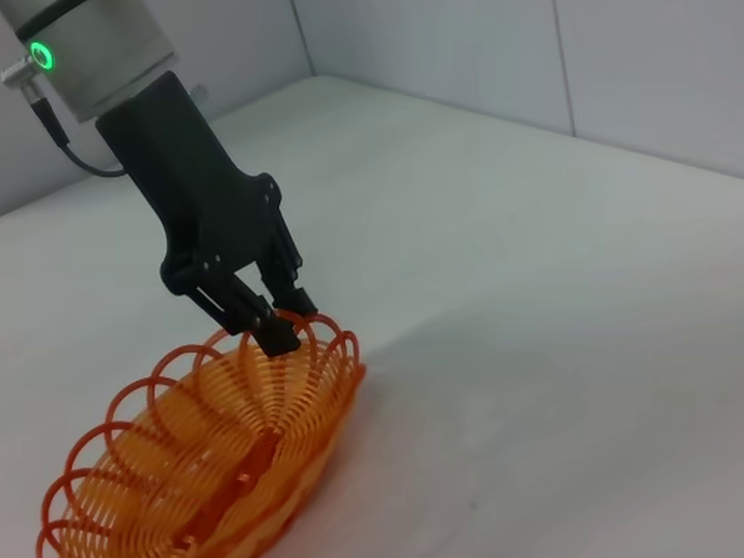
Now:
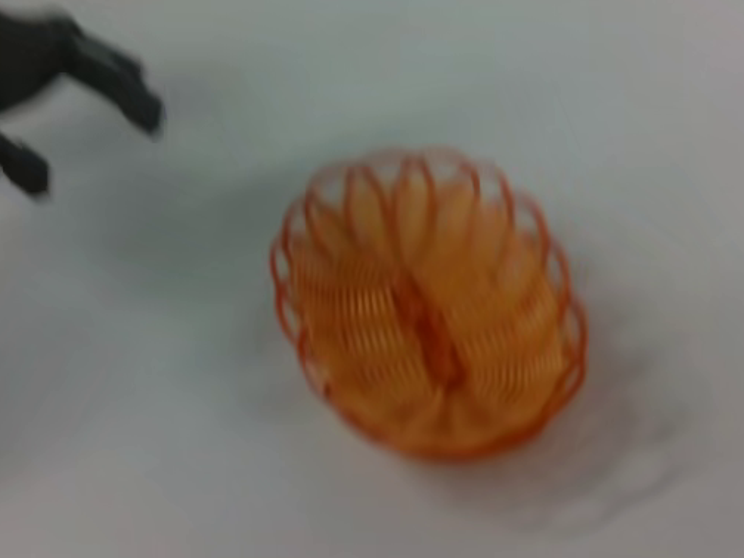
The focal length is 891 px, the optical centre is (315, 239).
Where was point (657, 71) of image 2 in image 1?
[564, 228]
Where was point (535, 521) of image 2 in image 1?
out of view
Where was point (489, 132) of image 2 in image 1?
[418, 296]
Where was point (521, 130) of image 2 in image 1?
[448, 290]
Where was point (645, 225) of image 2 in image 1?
[575, 343]
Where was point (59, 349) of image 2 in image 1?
out of view
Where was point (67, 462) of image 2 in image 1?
out of view
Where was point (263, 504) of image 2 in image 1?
out of view
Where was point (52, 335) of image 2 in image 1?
out of view
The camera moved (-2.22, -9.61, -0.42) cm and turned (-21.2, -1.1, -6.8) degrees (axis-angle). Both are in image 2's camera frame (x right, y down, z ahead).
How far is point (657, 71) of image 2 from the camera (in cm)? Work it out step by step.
Match in image 1: (564, 228)
Lens distortion: small
Without the rotation = (564, 228) rotated by (21.2, 1.1, 6.8) degrees = (621, -85)
Shift in y = -85 - 71 = -156 px
Pixels from centre = -85 - 239 = -324 px
Depth = (focal length * move down - pixels from centre * move ahead) / shift = (891 * (-9.61) - (-324) * (-0.42)) / (-156) = (-8562.51 - 136.08) / (-156) = -8698.59 / (-156) = 55.8 cm
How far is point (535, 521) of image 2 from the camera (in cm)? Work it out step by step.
Match in image 1: out of view, so can't triangulate
Depth ≈ 37.0 cm
